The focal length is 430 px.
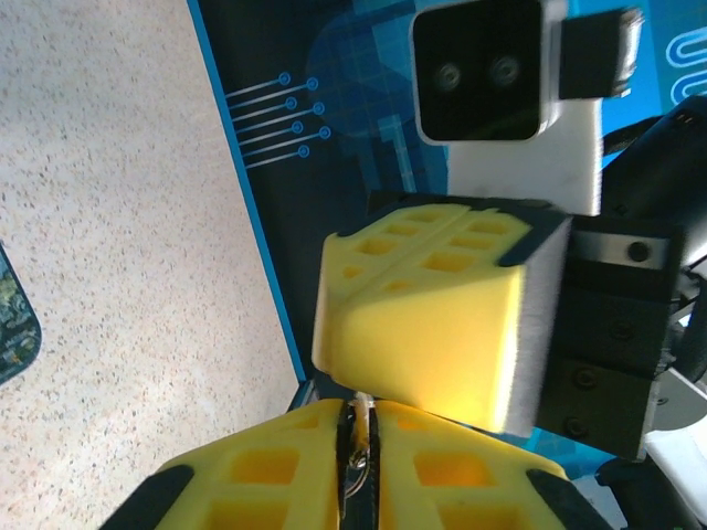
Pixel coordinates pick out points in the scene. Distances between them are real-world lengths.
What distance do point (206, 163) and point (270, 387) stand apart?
0.30 metres

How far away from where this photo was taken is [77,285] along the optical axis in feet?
0.94

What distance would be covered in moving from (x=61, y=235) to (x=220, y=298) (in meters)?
0.21

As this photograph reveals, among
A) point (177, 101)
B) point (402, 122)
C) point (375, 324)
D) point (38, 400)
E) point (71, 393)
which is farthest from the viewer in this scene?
point (402, 122)

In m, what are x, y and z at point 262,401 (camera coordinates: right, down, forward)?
(-0.112, 0.169, 0.530)

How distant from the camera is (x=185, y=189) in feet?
1.52

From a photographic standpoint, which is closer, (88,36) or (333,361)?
(333,361)

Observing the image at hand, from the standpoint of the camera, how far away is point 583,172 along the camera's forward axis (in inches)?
5.22

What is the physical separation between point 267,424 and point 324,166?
63.4 cm

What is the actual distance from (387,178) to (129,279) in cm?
43.1

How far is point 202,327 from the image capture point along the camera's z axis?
0.43 m

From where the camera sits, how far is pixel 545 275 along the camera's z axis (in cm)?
9.8

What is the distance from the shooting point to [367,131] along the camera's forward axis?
2.178 ft

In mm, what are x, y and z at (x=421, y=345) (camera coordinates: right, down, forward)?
(13, 15, 82)

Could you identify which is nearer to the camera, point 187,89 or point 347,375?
point 347,375

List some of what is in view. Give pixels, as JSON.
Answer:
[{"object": "key", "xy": [355, 458]}]

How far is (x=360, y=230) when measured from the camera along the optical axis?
11.5 cm

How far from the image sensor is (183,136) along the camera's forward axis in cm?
48.9
